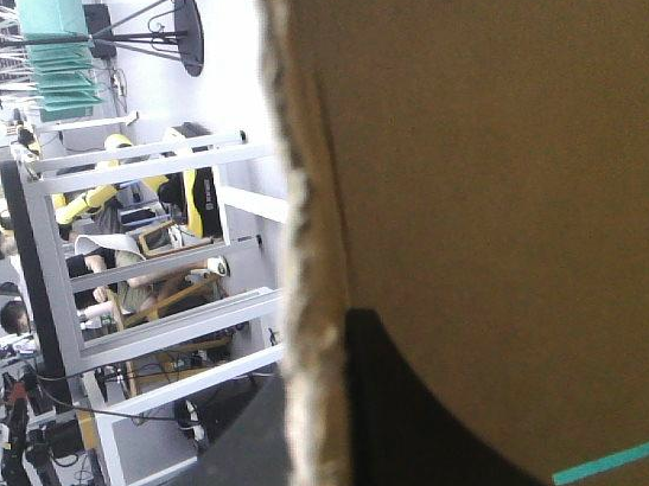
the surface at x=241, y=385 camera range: 1844 mm
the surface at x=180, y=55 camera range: 2225 mm
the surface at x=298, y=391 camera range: 87 mm
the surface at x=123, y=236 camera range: 2210 mm
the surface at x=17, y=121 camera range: 2300 mm
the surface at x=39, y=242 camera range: 1356 mm
